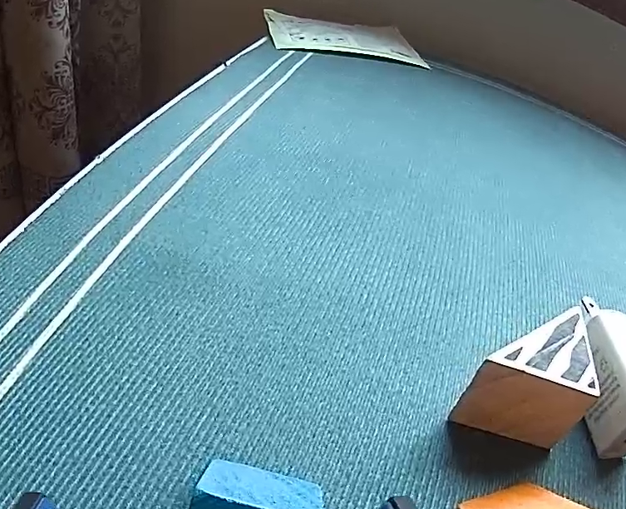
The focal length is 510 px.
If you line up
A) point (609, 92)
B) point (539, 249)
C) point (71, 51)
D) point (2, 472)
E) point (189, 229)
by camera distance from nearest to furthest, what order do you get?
point (2, 472), point (189, 229), point (539, 249), point (609, 92), point (71, 51)

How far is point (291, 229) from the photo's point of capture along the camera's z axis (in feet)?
0.691

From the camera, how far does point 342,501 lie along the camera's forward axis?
121 mm

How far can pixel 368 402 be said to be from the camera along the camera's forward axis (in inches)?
5.86

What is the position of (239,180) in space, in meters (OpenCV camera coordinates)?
(-0.033, -0.034, 0.234)

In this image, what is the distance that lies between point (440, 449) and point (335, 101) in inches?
10.04

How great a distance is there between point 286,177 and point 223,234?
0.190ft

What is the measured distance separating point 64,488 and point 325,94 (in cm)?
30.2

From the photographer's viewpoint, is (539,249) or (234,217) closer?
(234,217)

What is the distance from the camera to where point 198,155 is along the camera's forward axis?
0.813ft

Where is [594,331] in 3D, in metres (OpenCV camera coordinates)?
(0.102, 0.021, 0.161)

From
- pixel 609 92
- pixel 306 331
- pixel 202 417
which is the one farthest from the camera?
pixel 609 92

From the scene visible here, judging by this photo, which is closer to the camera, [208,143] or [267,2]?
[208,143]

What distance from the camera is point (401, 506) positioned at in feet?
0.334

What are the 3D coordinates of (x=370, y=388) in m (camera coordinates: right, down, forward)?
(0.018, 0.040, 0.153)

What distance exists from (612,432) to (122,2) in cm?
64.0

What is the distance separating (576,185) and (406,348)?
234 mm

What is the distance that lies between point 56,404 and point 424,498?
107mm

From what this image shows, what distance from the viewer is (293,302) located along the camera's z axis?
176 mm

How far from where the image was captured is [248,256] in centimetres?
19.1

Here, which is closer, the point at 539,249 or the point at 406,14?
the point at 539,249

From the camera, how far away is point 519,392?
13.5 centimetres

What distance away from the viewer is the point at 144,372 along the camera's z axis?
0.141 meters
